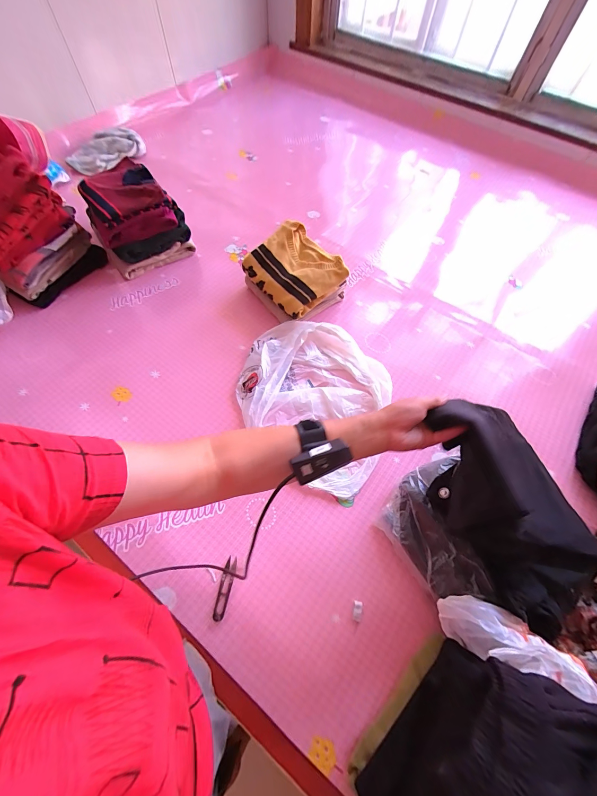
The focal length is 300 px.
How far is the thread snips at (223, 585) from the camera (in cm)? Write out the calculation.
Endpoints: (232, 558), (216, 622)
Actual size ≈ 11.7 cm
Size in pixels = sqrt((232 - 216)^2 + (622 - 558)^2) = 66 px
Depth = focal length * actual size / size in pixels = 300 * 11.7 / 66 = 53.2 cm
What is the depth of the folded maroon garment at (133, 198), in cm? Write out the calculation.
Endpoints: (116, 166), (149, 238)
Actual size ≈ 21.4 cm
Size in pixels = sqrt((149 - 116)^2 + (238 - 166)^2) = 79 px
Depth = focal length * actual size / size in pixels = 300 * 21.4 / 79 = 81.3 cm
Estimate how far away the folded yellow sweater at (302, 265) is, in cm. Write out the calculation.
Endpoints: (279, 226), (342, 298)
Actual size ≈ 24.6 cm
Size in pixels = sqrt((342 - 279)^2 + (298 - 226)^2) = 96 px
Depth = focal length * actual size / size in pixels = 300 * 24.6 / 96 = 76.9 cm
